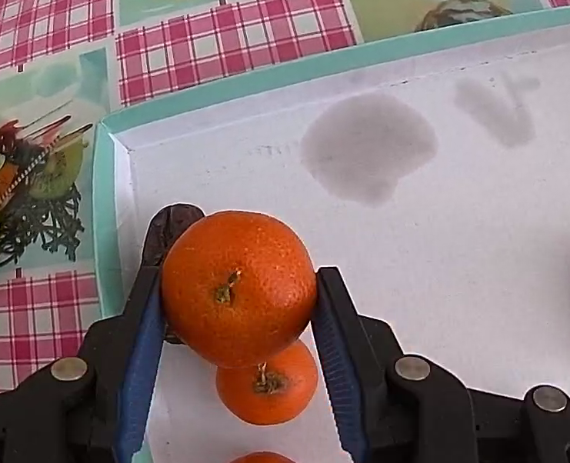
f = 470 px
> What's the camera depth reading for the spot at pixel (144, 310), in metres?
0.094
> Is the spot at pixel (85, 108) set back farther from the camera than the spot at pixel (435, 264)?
yes
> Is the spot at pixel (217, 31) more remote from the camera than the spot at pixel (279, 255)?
yes
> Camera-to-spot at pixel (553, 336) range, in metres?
0.177
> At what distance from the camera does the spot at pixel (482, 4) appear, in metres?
0.217
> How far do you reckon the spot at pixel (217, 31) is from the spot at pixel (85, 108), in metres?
0.080
